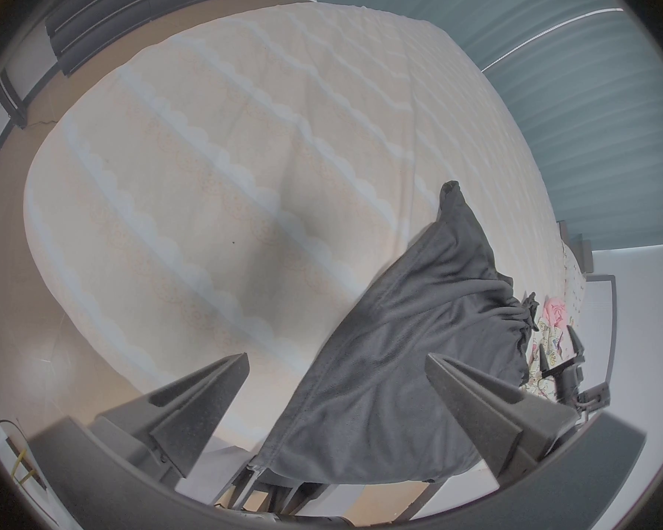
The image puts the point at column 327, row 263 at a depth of 15.8 cm.
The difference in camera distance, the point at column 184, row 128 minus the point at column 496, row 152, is -22.7 cm.
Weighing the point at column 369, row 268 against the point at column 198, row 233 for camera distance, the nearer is the point at column 198, row 233.
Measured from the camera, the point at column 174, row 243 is 11.3 cm away.
